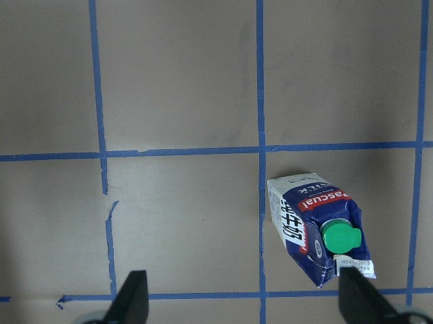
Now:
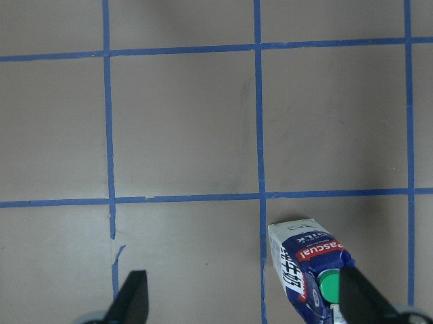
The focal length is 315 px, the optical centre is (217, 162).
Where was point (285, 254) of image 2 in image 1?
[286, 206]
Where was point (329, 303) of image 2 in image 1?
[333, 254]
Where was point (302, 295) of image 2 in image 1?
[303, 247]
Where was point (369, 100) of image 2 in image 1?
[379, 45]
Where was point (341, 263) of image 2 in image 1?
[346, 213]
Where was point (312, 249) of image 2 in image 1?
[315, 199]
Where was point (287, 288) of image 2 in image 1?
[287, 241]
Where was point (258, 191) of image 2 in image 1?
[257, 144]
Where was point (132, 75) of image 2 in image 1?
[121, 16]
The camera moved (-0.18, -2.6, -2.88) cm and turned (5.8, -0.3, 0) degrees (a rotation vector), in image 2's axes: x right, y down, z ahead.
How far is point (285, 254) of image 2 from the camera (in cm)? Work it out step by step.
Match in image 1: (286, 206)
Lens distortion: small
With the camera's turn undone = (286, 206) rotated by (-5.8, 0.3, 0) degrees = (289, 239)
Shift in y = 239 − 254 = -15 px
Pixels from centre = 239 − 162 = 77 px
Depth = (focal length × move down − pixels from centre × move ahead) / shift = (315 × (-2.6) − 77 × (-2.88)) / (-15) = (-819 − (-221.76)) / (-15) = -597.24 / (-15) = 39.8 cm
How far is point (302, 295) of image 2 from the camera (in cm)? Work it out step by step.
Match in image 1: (303, 247)
Lens distortion: small
With the camera's turn undone = (303, 247) rotated by (-5.8, 0.3, 0) degrees = (308, 282)
Shift in y = 282 − 295 = -13 px
Pixels from centre = 282 − 162 = 120 px
Depth = (focal length × move down − pixels from centre × move ahead) / shift = (315 × (-2.6) − 120 × (-2.88)) / (-13) = (-819 − (-345.6)) / (-13) = -473.4 / (-13) = 36.4 cm
